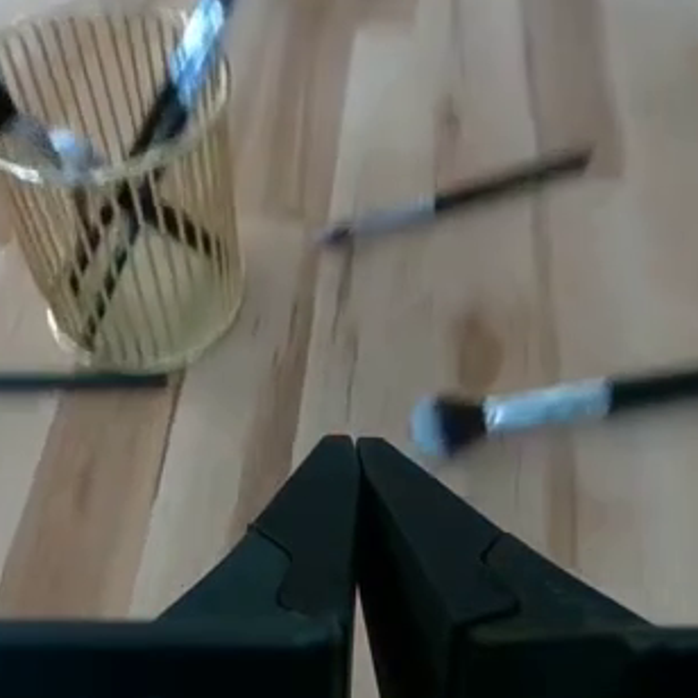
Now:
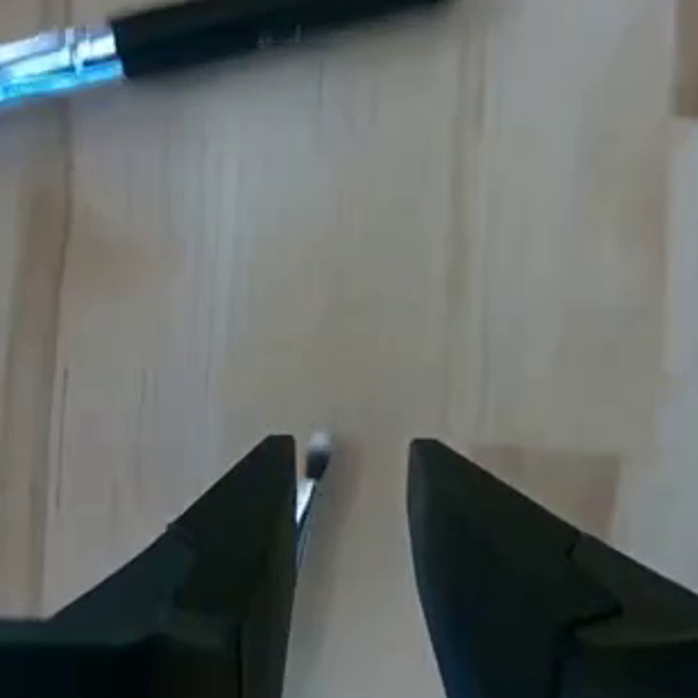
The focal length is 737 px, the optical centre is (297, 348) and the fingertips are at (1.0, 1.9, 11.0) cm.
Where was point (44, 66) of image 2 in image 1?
[564, 403]
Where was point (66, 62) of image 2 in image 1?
[576, 402]
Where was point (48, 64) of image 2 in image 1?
[566, 402]
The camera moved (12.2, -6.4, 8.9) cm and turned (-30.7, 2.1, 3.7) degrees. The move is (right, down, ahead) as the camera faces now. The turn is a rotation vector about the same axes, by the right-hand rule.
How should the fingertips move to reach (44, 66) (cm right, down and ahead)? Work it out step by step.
Match in image 1: (564, 403)
Lens distortion: small
Corrected for the turn = (564, 403) rotated by (30.7, -2.1, -3.7) degrees = (553, -36)
Disparity in x = 553 − 44 = 509 px
Pixels from centre = 553 − 297 = 256 px
Depth = (focal length × move right − pixels from centre × move ahead) ÷ disparity = (737 × 12.2 − 256 × 8.9) ÷ 509 = (8991.4 − 2278.4) ÷ 509 = 6713 ÷ 509 = 13.2 cm
Right of the camera = (x − centre x) × depth ÷ focal length = (44 − 297) × 13.2 ÷ 737 = -4.5 cm
Down from the camera = (y − centre y) × depth ÷ focal length = (66 − 348) × 13.2 ÷ 737 = -5.1 cm
From the fingertips = (right, down, depth) − fingertips = (-4.5, -5.1, 13.2) − (1.0, 1.9, 11.0) = (-5.5, -7.0, 2.2) cm
Would closing now pinch that exact spot? no
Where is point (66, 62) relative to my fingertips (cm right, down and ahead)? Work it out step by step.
Match in image 1: (576, 402)
Lens distortion: small
Corrected for the turn = (576, 402) rotated by (30.7, -2.1, -3.7) degrees = (566, -38)
Disparity in x = 566 − 66 = 500 px
Pixels from centre = 566 − 297 = 269 px
Depth = (focal length × move right − pixels from centre × move ahead) ÷ disparity = (737 × 12.2 − 269 × 8.9) ÷ 500 = (8991.4 − 2394.1) ÷ 500 = 6597.3 ÷ 500 = 13.2 cm
Right of the camera = (x − centre x) × depth ÷ focal length = (66 − 297) × 13.2 ÷ 737 = -4.1 cm
Down from the camera = (y − centre y) × depth ÷ focal length = (62 − 348) × 13.2 ÷ 737 = -5.1 cm
From the fingertips = (right, down, depth) − fingertips = (-4.1, -5.1, 13.2) − (1.0, 1.9, 11.0) = (-5.1, -7.0, 2.2) cm
Would closing now pinch that exact spot? no
